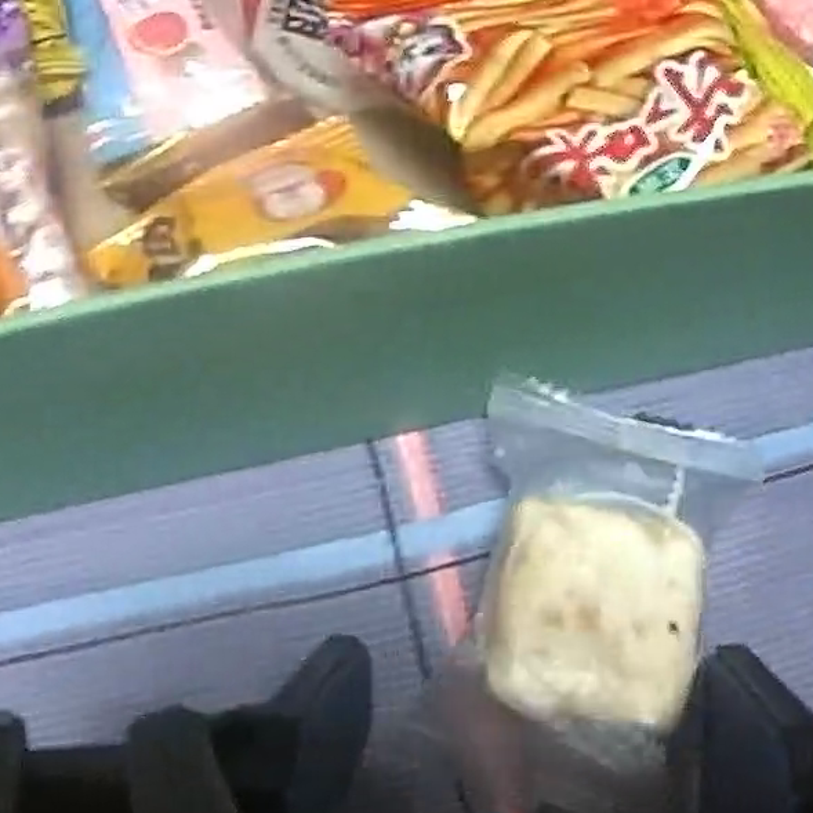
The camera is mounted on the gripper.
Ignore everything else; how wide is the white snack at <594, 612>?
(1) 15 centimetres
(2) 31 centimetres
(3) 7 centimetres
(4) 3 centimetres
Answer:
4
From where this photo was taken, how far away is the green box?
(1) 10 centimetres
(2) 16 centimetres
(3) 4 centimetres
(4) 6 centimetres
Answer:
2
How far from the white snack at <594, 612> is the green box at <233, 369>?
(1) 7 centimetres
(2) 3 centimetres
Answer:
1
